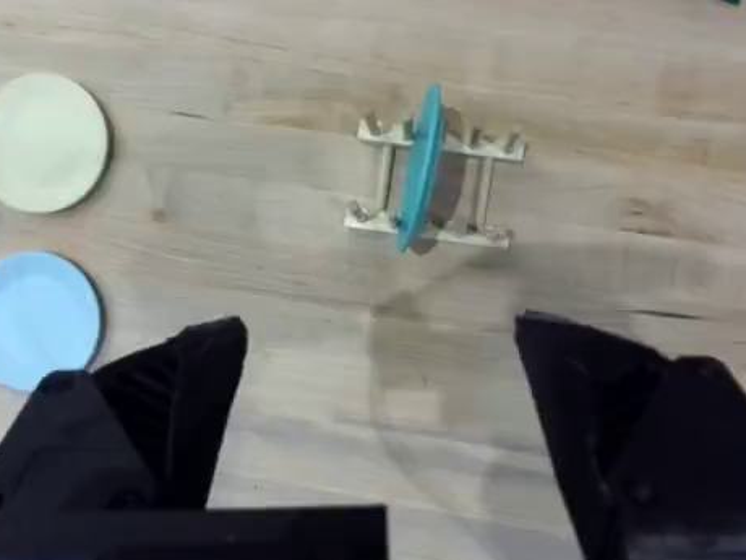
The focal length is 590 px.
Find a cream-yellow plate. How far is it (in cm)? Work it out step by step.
Location: (39, 137)
Endpoints: (41, 73), (41, 211)
Apparent size = 211 - 73 = 138 px
Actual size: about 11.5 cm
Distance = focal length * actual size / apparent size = 590 * 11.5 / 138 = 49.2 cm
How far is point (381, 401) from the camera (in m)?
0.47
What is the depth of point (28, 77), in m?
0.49
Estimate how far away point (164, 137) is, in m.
0.48
